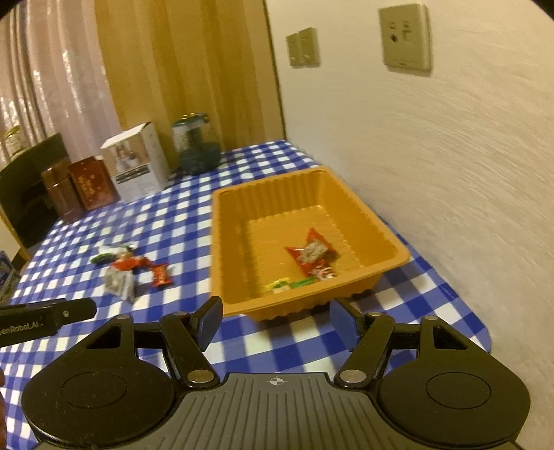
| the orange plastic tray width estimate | 0.212 m |
